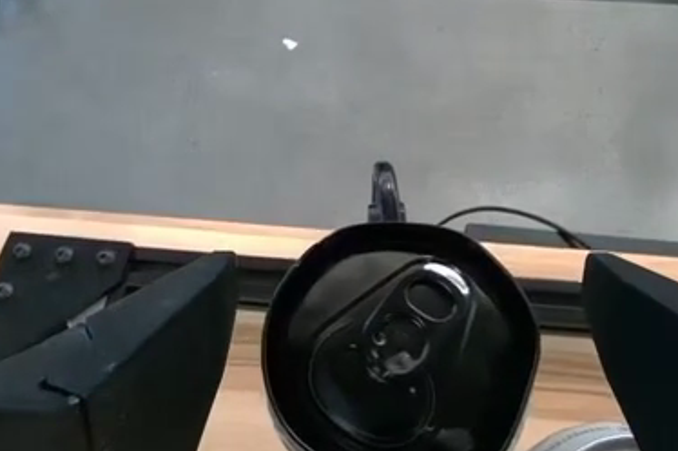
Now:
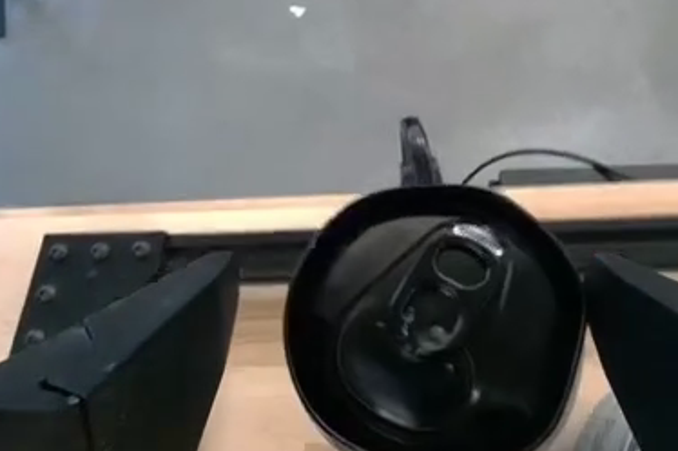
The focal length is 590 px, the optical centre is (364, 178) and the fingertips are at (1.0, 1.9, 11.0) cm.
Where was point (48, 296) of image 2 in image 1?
[5, 293]
